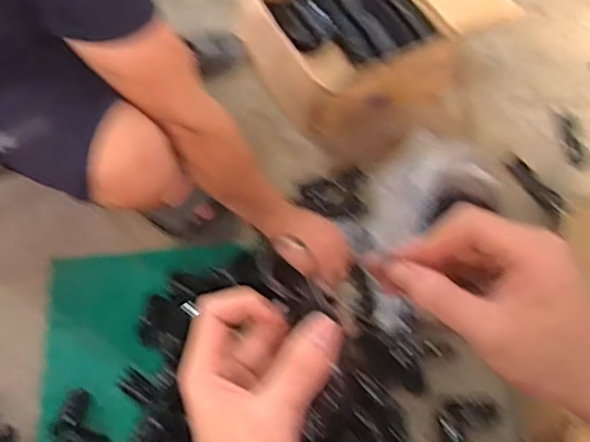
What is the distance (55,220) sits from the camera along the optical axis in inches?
39.39

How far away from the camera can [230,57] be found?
121.8 cm

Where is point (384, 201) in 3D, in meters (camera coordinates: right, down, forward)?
(0.138, -0.033, 0.978)

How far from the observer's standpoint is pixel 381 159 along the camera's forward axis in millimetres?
1126

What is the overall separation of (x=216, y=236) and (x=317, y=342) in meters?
0.673

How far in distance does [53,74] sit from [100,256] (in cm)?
40.1

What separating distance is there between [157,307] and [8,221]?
13.40 inches

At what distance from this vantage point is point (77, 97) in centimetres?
64.6

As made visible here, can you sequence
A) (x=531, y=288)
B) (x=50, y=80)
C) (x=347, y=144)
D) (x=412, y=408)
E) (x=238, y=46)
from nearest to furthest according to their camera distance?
(x=531, y=288), (x=50, y=80), (x=412, y=408), (x=347, y=144), (x=238, y=46)

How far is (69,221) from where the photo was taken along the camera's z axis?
0.997 metres

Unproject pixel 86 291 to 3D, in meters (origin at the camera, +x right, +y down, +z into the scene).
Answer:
(-0.336, 0.115, 0.923)

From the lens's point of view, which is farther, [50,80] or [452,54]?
[452,54]

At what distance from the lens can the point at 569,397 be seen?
1.160 ft

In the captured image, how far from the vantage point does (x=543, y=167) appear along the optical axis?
112.7cm

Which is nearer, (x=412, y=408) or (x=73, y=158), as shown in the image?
(x=73, y=158)

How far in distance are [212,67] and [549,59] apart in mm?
686

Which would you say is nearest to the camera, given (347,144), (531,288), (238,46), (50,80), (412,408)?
(531,288)

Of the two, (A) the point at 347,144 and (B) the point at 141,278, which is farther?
(A) the point at 347,144

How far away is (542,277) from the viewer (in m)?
0.344

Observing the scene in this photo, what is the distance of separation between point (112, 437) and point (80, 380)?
9.6cm

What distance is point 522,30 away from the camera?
132.0 cm

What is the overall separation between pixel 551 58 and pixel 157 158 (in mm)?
950

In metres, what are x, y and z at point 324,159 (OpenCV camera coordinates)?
(0.050, -0.115, 1.117)
